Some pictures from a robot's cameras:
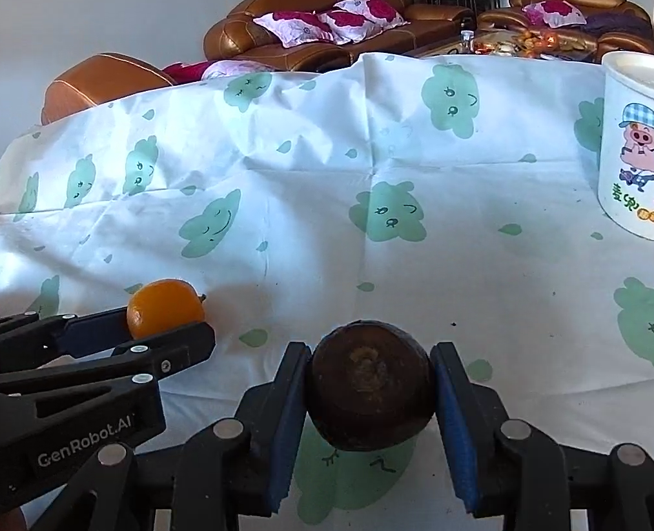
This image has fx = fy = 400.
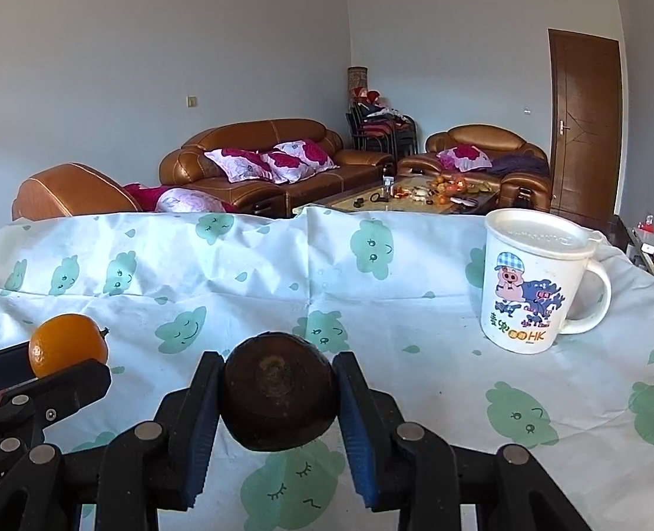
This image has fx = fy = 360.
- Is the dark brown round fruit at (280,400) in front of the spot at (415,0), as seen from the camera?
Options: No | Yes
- Yes
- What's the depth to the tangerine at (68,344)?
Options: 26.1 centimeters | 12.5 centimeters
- 12.5 centimeters
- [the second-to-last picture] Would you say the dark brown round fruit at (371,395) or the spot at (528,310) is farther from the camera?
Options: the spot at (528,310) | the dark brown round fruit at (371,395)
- the spot at (528,310)
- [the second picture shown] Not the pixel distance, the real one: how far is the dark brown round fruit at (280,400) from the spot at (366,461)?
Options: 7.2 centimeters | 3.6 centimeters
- 3.6 centimeters
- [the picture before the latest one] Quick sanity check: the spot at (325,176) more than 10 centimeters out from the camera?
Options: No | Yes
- Yes
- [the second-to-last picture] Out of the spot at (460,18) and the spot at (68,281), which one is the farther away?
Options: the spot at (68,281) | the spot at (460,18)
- the spot at (460,18)
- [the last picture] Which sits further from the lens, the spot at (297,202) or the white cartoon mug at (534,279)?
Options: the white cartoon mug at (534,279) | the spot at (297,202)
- the spot at (297,202)
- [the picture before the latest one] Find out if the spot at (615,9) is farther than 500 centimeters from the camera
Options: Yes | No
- No
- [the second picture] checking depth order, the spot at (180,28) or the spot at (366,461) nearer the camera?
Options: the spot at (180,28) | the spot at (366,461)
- the spot at (366,461)
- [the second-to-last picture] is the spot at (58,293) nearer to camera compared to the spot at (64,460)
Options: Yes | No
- No
